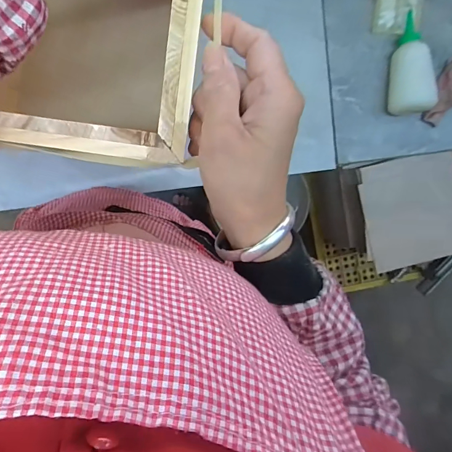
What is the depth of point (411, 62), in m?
0.523
